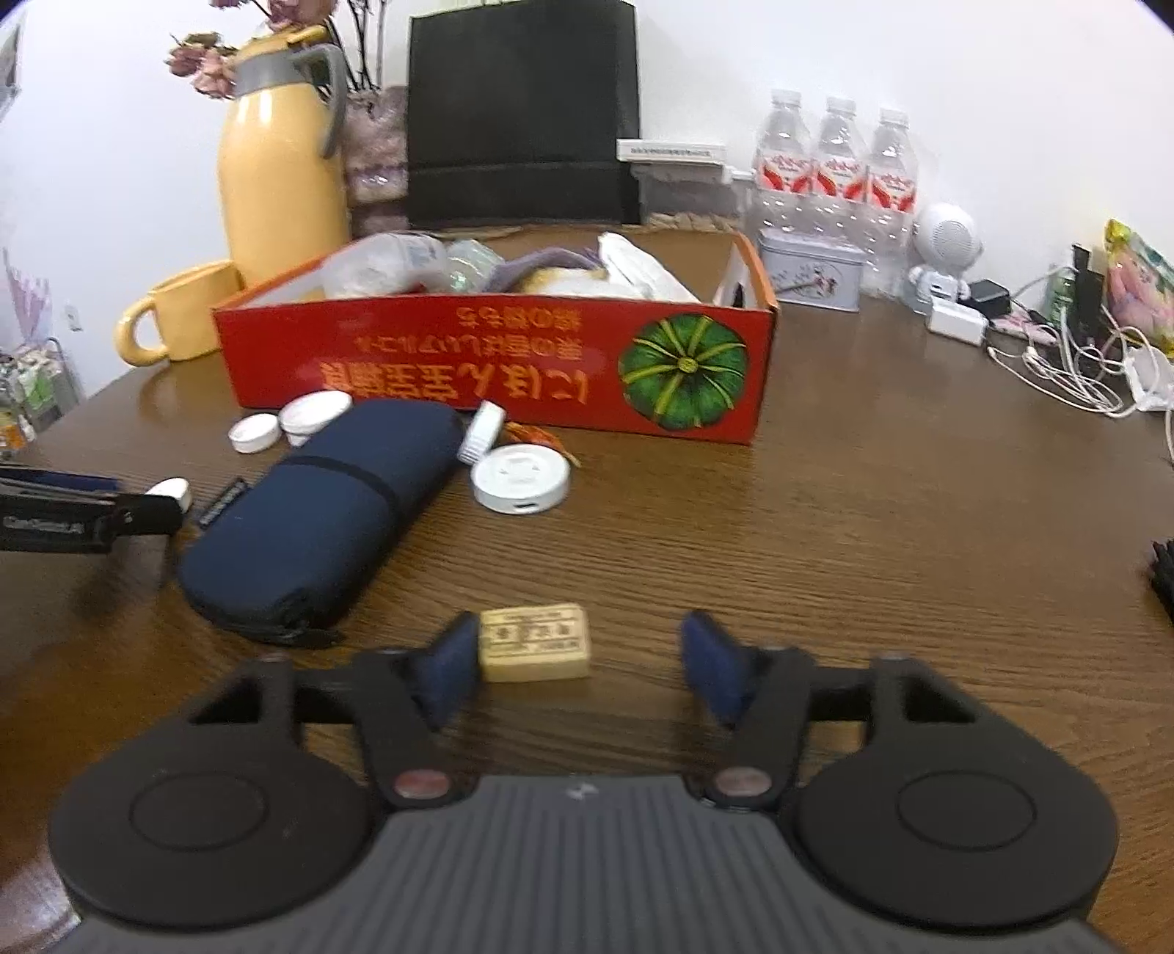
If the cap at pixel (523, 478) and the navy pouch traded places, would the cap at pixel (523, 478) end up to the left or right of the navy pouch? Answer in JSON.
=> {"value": "left"}
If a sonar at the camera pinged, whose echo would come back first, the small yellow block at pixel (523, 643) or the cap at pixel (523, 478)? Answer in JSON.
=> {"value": "the small yellow block"}
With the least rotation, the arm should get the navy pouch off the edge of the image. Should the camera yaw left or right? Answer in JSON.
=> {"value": "right"}
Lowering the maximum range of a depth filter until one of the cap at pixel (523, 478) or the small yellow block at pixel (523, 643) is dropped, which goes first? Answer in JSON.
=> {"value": "the cap"}
